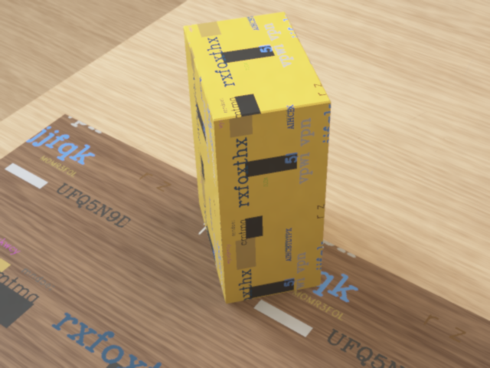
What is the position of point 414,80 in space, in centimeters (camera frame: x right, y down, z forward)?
(14.5, -8.9, 67.3)

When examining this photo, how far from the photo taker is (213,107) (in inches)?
15.97

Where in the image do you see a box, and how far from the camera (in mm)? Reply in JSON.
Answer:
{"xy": [259, 152], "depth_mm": 420}

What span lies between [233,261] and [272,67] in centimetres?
12.0

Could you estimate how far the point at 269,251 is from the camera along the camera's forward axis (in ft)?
1.555

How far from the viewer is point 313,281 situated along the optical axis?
1.648 ft

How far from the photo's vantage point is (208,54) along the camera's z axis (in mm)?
442

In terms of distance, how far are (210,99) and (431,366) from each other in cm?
20.3

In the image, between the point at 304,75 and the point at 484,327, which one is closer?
the point at 304,75

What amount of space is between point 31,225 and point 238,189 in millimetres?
192

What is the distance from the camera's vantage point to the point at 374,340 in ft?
1.559

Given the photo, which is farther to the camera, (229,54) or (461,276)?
(461,276)

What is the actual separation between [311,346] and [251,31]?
190 mm

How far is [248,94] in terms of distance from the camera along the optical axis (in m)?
0.413

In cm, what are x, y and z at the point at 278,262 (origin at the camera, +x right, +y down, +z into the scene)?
(2.0, 4.8, 48.2)

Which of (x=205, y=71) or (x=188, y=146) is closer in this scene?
(x=205, y=71)

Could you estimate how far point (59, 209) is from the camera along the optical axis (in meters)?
0.566

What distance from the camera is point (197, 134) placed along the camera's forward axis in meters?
0.494
